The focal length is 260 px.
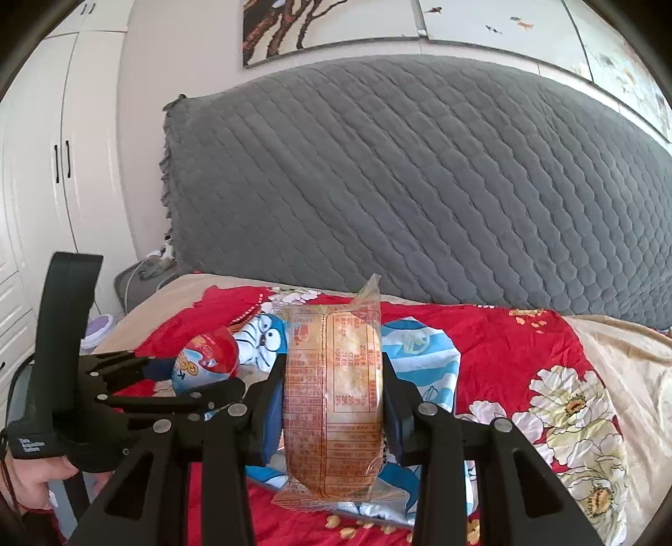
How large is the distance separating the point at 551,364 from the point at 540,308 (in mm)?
192

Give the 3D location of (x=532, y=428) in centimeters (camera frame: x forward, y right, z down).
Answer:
(20.3, 23.2, 16.1)

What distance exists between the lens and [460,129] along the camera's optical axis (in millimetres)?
397

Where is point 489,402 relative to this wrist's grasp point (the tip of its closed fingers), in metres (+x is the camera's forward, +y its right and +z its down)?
(0.129, 0.192, 0.103)

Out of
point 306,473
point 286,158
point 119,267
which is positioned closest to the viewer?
point 306,473

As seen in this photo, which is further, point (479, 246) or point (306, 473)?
point (479, 246)

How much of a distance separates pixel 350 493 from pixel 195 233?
0.793m

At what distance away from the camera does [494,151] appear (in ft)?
1.255

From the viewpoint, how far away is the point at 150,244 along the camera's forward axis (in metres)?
1.193

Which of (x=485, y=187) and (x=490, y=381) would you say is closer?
(x=490, y=381)

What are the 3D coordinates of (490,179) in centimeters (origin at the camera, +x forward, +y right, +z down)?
(40.7, 30.5, -21.6)

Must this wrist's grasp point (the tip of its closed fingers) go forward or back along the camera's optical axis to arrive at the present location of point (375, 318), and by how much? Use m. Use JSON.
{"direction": "back", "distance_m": 0.021}

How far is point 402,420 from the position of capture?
0.232 ft

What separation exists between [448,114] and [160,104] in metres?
1.309

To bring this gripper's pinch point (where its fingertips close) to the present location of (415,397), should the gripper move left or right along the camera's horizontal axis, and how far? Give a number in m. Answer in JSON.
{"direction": "right", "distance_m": 0.027}

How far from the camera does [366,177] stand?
499 millimetres

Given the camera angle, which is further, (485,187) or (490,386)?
(485,187)

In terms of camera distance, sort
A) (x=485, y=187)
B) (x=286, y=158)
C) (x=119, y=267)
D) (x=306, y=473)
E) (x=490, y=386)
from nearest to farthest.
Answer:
(x=306, y=473), (x=490, y=386), (x=485, y=187), (x=286, y=158), (x=119, y=267)

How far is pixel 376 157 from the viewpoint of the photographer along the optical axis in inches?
18.74

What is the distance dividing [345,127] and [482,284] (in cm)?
44.3

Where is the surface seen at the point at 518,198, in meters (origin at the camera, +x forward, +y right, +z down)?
(0.382, 0.353, -0.177)

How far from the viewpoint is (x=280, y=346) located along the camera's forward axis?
0.380 meters

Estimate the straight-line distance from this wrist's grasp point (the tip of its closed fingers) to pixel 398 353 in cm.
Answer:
21.1

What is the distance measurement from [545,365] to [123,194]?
1.931 metres

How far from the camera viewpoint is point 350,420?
3.35 inches

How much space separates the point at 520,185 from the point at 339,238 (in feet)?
1.326

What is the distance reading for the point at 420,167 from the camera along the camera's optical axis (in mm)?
455
